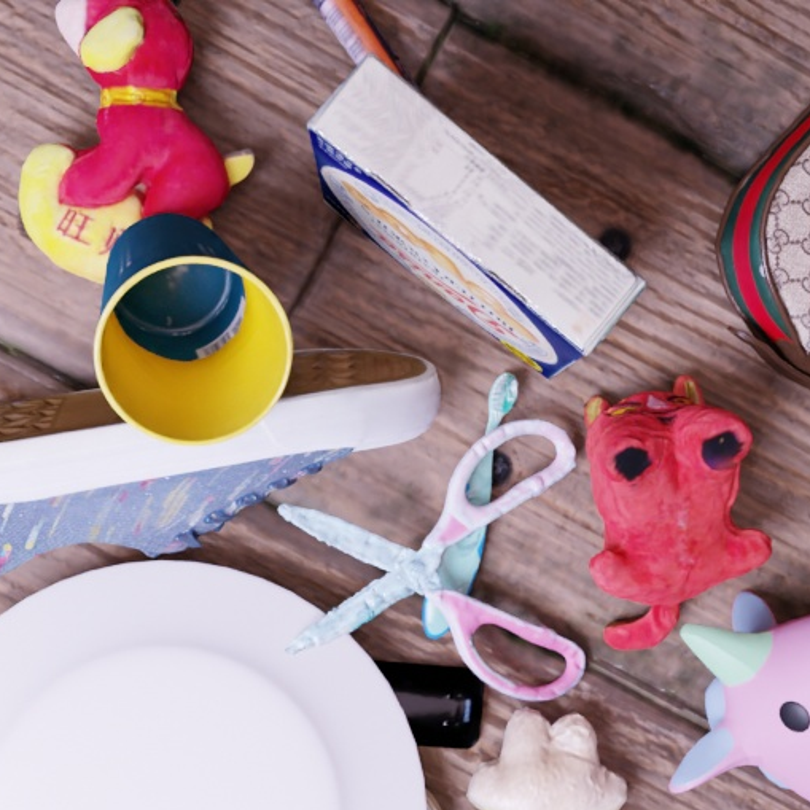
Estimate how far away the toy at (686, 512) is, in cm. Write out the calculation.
Opposite edges: (650, 390), (650, 648)
True size ≈ 12.4 cm
Apparent size = 648 − 390 = 258 px
Focal length ≈ 1460 px
Depth = focal length × true size ÷ apparent size = 1460 × 12.4 ÷ 258 = 70.2 cm
